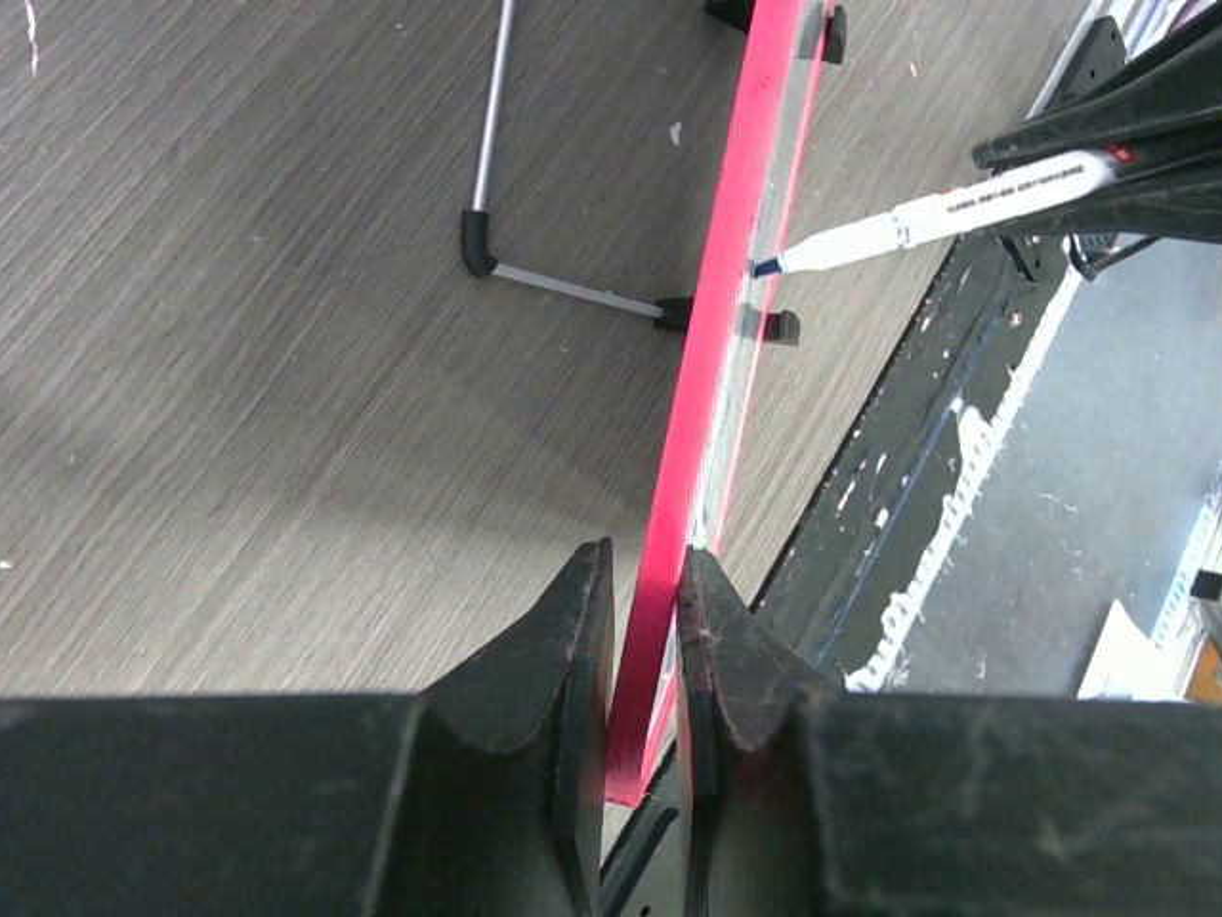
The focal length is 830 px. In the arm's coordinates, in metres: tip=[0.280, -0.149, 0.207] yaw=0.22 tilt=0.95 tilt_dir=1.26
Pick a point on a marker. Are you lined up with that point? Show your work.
Marker: at (1047, 182)
Spot straight below the gripper: (342, 469)
Offset right in the image ≈ 0.095 m
Offset up in the image ≈ 0.077 m
Image right, in the arm's axes = (cos(yaw), sin(yaw)) = (cos(0.22), sin(0.22)) = (0.976, 0.218)
Image up, in the arm's axes = (-sin(yaw), cos(yaw)) = (-0.218, 0.976)
Move = offset right × image right + offset up × image up = 0.095 × (0.976, 0.218) + 0.077 × (-0.218, 0.976) = (0.076, 0.096) m
New position = tip + move = (0.280, -0.149) + (0.076, 0.096) = (0.356, -0.053) m
Length of the move = √(0.076² + 0.096²) = 0.122 m
Lined up (within 0.02 m)? 0.122 ≥ 0.02, so no
